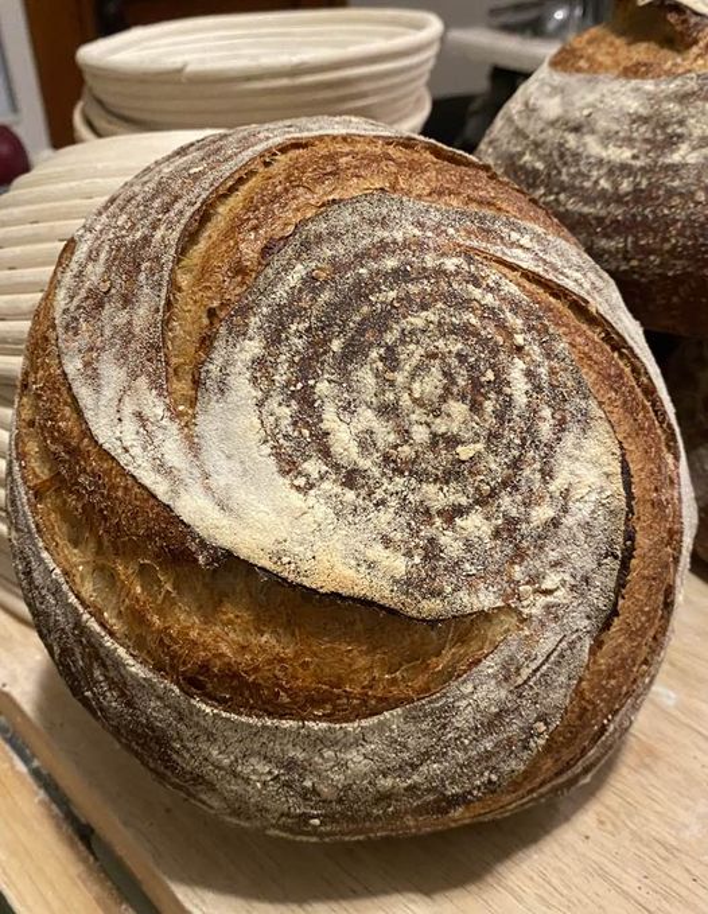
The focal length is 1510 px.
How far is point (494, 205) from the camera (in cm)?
59.8
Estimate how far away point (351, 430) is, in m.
0.54
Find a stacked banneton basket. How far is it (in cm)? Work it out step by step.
Position in the image: (260, 72)
Edges: (85, 88), (435, 55)
Apparent size = √((435 - 85)² + (88 - 55)²) = 352 px
True size ≈ 18.0 cm
Depth = focal length × true size / apparent size = 1510 × 18.0 / 352 = 77.2 cm
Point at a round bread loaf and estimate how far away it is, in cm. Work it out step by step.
Position in the image: (343, 485)
Edges: (177, 151), (510, 808)
Apparent size = √((510 - 177)² + (808 - 151)²) = 737 px
True size ≈ 26.9 cm
Depth = focal length × true size / apparent size = 1510 × 26.9 / 737 = 55.1 cm
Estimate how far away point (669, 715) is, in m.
0.64
